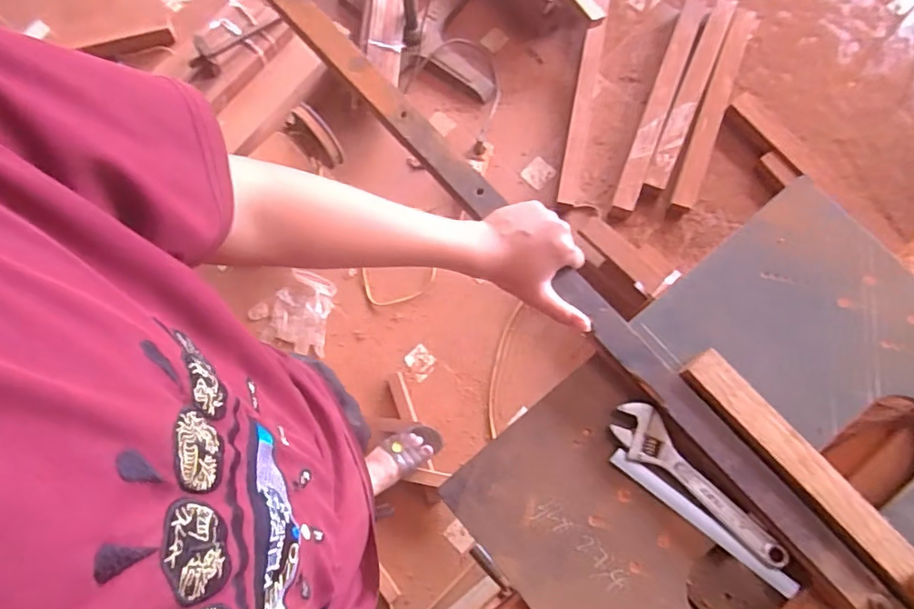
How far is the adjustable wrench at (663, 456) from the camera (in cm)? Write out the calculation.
Edges: (620, 404), (770, 568)
Real size parallel to the image plane ~ 20.8 cm
Size in pixels = sqrt((770 - 620)**2 + (568 - 404)**2) = 222 px
Focal length ~ 560 px
Depth = focal length * real size / size in pixels = 560 * 20.8 / 222 = 52.5 cm
